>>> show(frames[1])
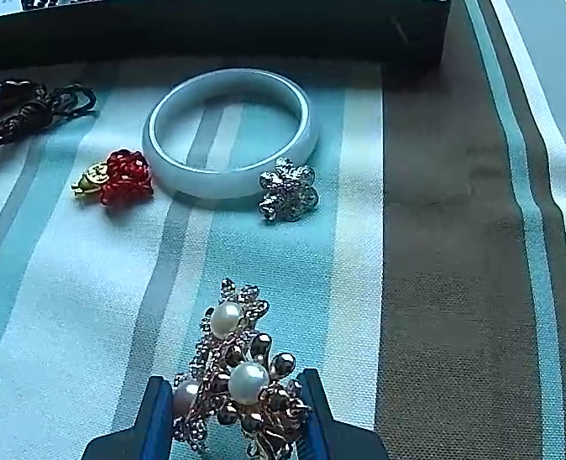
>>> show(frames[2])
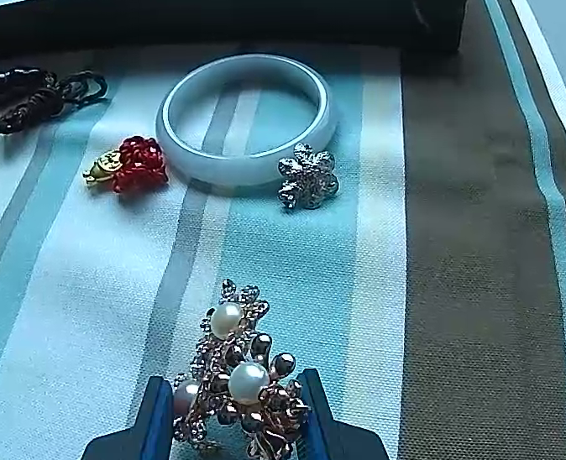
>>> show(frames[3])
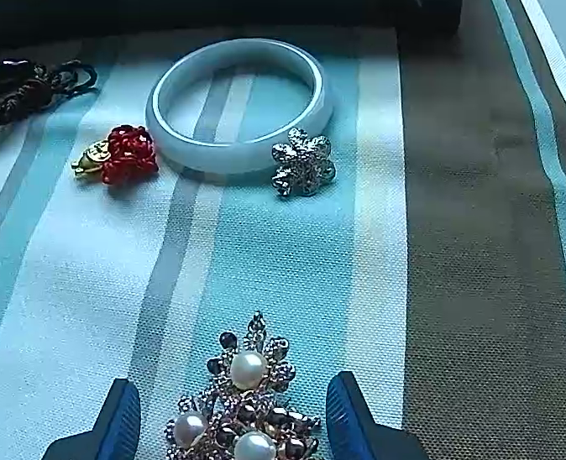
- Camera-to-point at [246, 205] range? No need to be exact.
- 16 cm
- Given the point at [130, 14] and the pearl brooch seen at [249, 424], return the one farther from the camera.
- The point at [130, 14]
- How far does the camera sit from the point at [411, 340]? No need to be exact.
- 13 cm
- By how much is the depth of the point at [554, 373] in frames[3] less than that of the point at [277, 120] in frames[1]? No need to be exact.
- 9 cm
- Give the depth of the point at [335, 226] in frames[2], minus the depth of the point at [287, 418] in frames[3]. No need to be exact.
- 5 cm
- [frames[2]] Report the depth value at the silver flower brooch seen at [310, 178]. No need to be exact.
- 17 cm
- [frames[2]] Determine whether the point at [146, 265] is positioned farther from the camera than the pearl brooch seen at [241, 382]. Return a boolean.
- True
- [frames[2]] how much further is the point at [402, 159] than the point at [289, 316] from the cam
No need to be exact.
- 3 cm
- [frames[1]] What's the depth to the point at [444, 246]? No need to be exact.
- 17 cm
